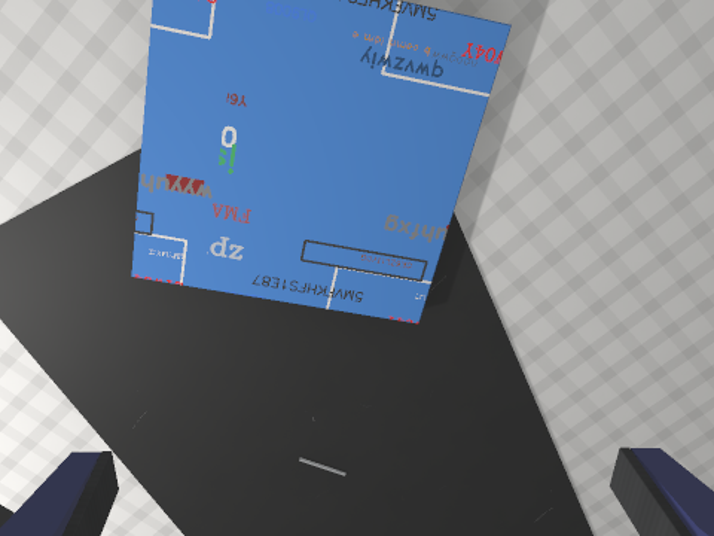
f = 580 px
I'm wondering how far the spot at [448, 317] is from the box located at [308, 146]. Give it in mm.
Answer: 180 mm
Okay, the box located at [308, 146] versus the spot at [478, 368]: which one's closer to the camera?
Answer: The box located at [308, 146]
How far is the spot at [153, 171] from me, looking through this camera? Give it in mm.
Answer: 378 mm
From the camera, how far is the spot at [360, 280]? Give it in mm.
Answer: 425 mm
